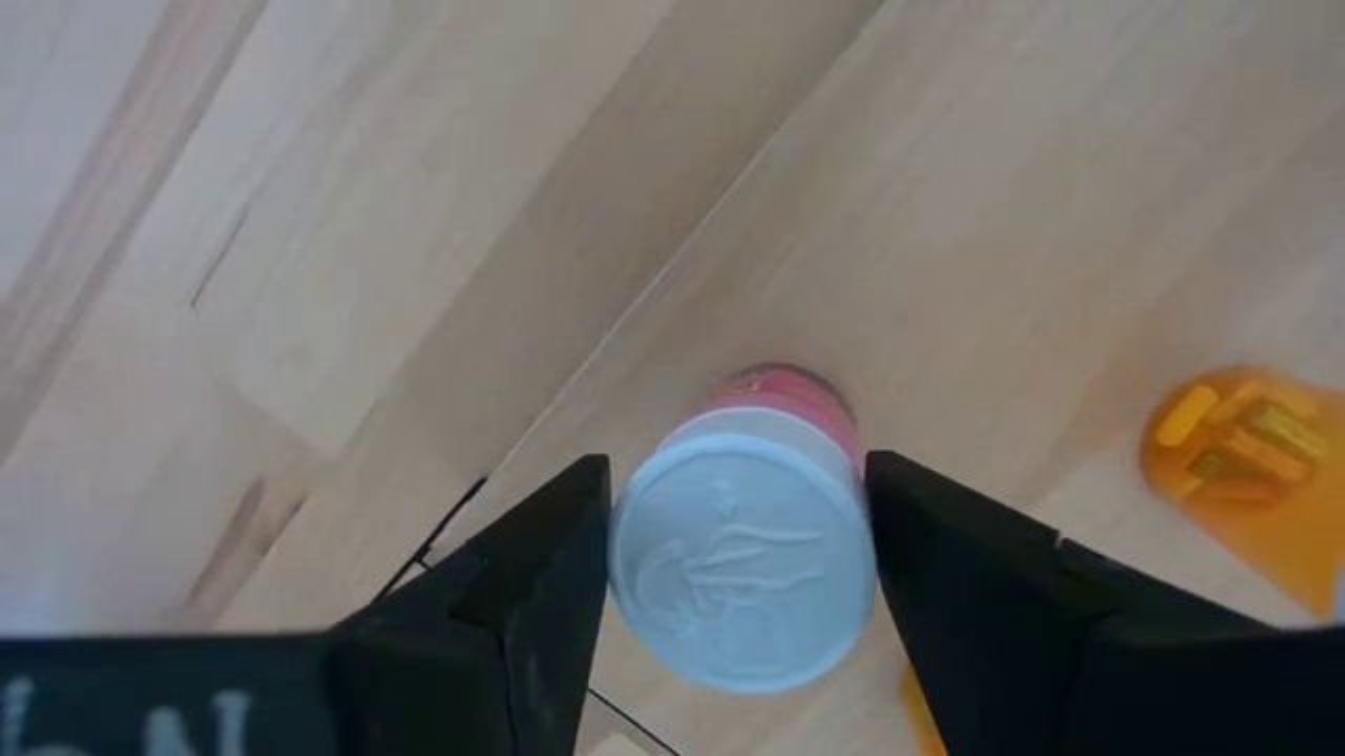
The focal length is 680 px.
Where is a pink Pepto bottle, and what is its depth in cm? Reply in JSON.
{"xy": [749, 551], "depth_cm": 9.0}
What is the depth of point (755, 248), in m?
0.165
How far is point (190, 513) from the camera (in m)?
0.248
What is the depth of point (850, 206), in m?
0.161
